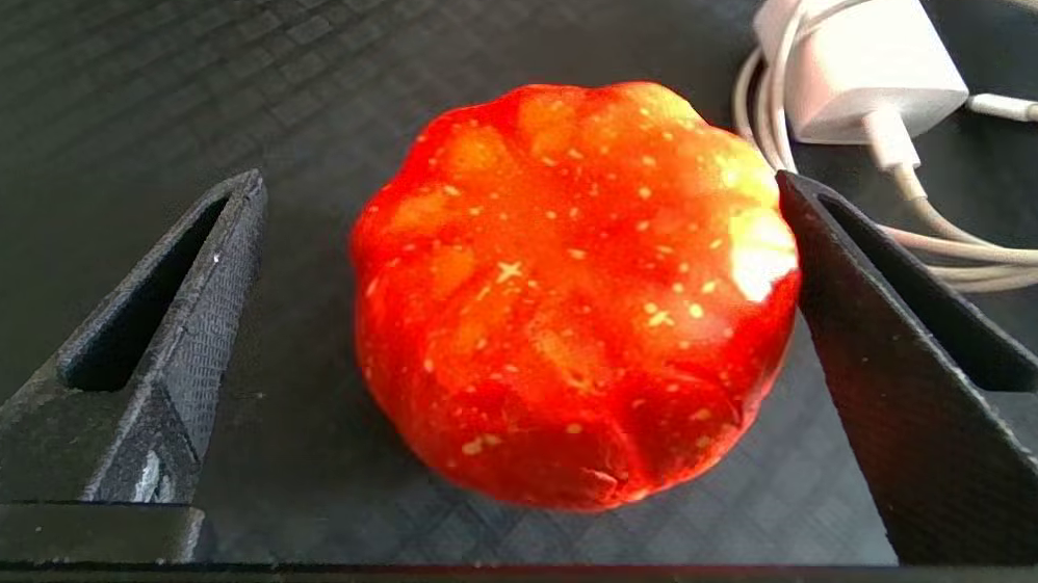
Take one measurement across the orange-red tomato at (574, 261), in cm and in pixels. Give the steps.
Physical span ≈ 7.0 cm
Endpoints: (570, 87), (582, 509)
Span in pixels = √((582 − 570)² + (509 − 87)²) = 422 px
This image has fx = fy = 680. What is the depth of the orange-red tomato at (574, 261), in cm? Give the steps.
Depth = focal length × physical span ÷ span in pixels = 680 × 7.0 ÷ 422 = 11.3 cm
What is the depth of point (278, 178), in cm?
17.9
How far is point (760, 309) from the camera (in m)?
0.096
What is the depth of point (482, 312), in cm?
10.1
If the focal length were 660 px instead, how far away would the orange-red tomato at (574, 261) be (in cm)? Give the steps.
Depth = focal length × physical span ÷ span in pixels = 660 × 7.0 ÷ 422 = 10.9 cm
